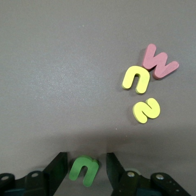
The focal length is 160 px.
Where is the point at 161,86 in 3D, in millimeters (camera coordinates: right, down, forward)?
(63, -12, 158)

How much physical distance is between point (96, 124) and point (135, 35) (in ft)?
0.322

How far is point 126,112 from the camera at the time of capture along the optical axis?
15.6 centimetres

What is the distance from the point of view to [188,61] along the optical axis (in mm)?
160

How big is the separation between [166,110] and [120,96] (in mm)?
47

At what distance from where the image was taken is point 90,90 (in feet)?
0.520

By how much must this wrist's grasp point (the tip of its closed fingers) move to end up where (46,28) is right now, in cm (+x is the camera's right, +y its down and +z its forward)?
(-4.2, -13.7, 0.0)

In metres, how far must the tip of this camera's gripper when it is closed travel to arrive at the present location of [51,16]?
0.154

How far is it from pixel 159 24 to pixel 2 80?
171 mm

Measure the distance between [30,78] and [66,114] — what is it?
2.02 inches

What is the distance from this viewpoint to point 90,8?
0.165m

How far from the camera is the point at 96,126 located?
156 millimetres

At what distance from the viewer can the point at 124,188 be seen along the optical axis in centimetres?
9.2

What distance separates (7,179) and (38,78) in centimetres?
9.3

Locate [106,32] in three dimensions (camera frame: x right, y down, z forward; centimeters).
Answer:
(0.9, -6.7, 16.3)

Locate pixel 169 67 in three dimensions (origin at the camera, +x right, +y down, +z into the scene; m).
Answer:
(0.069, -0.029, 0.153)

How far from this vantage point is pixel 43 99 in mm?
158

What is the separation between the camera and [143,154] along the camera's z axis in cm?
15.3

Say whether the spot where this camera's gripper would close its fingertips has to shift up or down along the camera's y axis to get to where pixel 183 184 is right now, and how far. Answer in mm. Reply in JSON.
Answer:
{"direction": "down", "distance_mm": 19}

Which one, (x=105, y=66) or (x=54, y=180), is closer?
(x=54, y=180)

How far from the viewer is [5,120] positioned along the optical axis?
0.156m

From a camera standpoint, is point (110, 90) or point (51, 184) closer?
point (51, 184)

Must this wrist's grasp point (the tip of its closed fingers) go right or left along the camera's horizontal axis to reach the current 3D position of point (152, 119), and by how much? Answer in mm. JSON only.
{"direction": "right", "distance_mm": 65}

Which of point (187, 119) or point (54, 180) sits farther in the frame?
point (187, 119)
